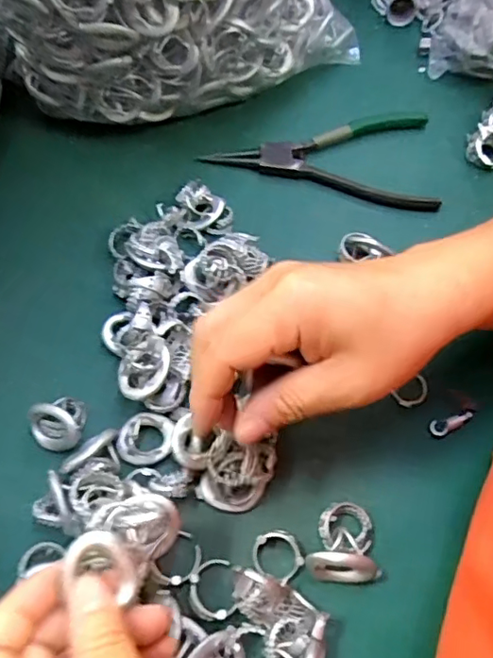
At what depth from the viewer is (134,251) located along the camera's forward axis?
332 millimetres

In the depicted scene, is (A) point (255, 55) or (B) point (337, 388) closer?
(B) point (337, 388)

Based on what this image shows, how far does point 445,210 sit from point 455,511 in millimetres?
203

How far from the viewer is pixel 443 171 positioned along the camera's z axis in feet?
1.32

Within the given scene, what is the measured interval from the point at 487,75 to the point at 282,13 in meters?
0.18

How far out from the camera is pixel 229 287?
33.7 centimetres

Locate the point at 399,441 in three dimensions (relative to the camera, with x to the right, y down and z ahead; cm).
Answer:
(8.8, 6.5, 31.8)

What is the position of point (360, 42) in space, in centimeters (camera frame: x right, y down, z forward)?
(9.6, -24.2, 46.3)

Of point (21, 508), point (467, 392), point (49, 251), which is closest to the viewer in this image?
point (21, 508)

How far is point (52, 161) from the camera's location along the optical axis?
40.0 centimetres

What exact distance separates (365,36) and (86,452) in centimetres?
41.0

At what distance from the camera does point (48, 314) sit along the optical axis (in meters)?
0.35

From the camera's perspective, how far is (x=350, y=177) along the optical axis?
1.297 feet

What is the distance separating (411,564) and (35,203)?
12.96 inches

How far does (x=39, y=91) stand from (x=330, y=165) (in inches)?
8.33

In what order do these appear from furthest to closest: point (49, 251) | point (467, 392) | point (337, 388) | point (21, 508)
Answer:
point (49, 251) > point (467, 392) > point (21, 508) > point (337, 388)

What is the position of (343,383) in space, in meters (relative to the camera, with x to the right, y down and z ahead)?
(0.040, 0.023, 0.229)

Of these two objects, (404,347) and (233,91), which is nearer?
(404,347)

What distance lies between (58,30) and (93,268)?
0.14 metres

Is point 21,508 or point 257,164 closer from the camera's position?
point 21,508

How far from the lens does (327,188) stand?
39.8 cm

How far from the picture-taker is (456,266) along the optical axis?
0.815 feet

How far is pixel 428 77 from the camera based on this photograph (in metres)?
0.45
